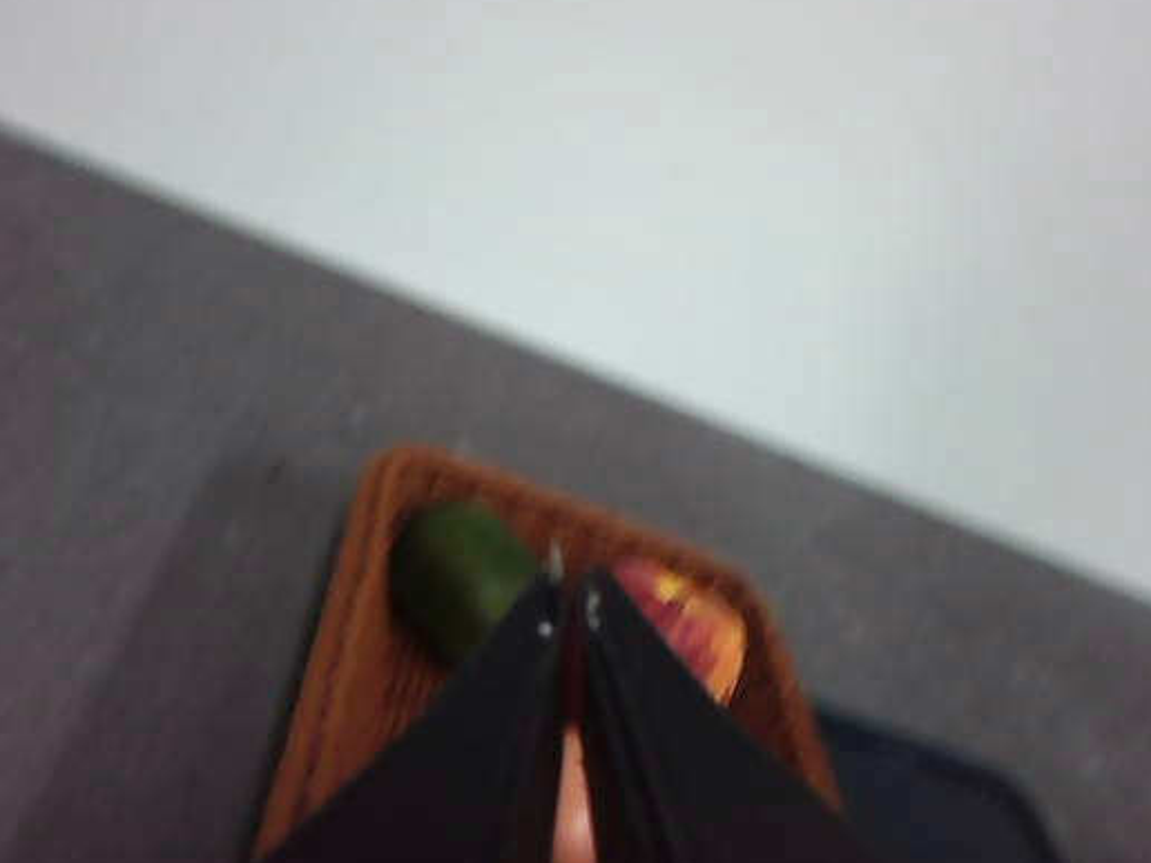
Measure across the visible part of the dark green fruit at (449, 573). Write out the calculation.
Physical size ≈ 5.8 cm
Edge pixels: (402, 624), (500, 520)
Apparent size = √((500 − 402)² + (624 − 520)²) = 143 px
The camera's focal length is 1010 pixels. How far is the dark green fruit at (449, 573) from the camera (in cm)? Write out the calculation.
Depth = focal length × physical size / apparent size = 1010 × 5.8 / 143 = 41.0 cm
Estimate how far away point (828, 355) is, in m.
0.80
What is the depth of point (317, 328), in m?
0.65
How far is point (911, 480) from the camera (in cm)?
85.8
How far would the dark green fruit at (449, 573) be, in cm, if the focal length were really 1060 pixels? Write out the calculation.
Depth = focal length × physical size / apparent size = 1060 × 5.8 / 143 = 43.0 cm
